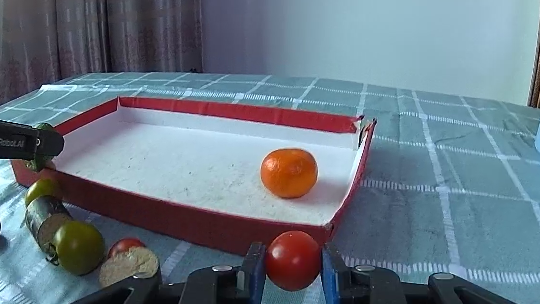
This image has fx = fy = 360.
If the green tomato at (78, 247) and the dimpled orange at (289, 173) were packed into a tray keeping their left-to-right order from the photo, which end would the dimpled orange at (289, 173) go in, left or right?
Right.

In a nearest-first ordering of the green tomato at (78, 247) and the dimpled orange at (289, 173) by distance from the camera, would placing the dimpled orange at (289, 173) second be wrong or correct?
Correct.

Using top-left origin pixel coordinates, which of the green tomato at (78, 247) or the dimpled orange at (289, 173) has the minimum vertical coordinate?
The dimpled orange.

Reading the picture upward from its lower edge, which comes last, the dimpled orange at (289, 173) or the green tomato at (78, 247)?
The dimpled orange.

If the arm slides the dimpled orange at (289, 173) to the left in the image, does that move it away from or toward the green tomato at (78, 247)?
Toward.

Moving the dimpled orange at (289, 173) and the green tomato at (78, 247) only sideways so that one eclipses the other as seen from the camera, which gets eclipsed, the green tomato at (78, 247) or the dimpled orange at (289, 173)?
The dimpled orange.

